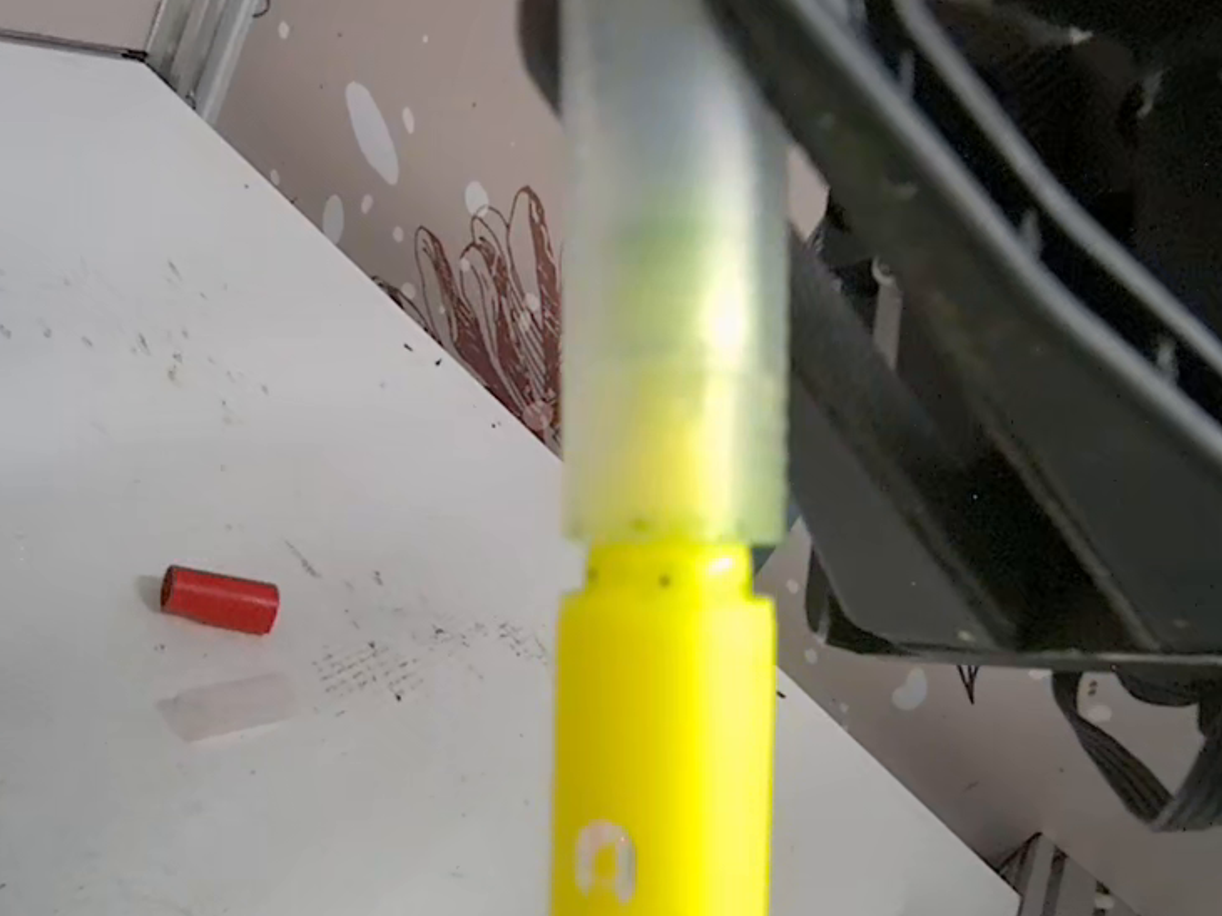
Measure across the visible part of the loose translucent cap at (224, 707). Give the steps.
Physical size ≈ 4.6 cm
Opposite edges: (166, 721), (298, 691)
Size in pixels = √((298 − 166)² + (721 − 691)²) = 135 px
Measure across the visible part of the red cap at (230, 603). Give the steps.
Physical size ≈ 4.1 cm
Opposite edges: (157, 588), (278, 613)
Size in pixels = √((278 − 157)² + (613 − 588)²) = 124 px
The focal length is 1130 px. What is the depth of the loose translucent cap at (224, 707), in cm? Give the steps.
Depth = focal length × physical size ÷ size in pixels = 1130 × 4.6 ÷ 135 = 38.5 cm
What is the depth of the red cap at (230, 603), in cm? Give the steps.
Depth = focal length × physical size ÷ size in pixels = 1130 × 4.1 ÷ 124 = 37.4 cm
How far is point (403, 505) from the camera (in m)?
0.53
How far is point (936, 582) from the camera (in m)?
0.12
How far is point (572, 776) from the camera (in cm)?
7.3
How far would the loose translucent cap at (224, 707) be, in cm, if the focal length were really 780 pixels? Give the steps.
Depth = focal length × physical size ÷ size in pixels = 780 × 4.6 ÷ 135 = 26.6 cm
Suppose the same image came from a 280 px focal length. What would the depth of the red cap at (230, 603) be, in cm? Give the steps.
Depth = focal length × physical size ÷ size in pixels = 280 × 4.1 ÷ 124 = 9.3 cm
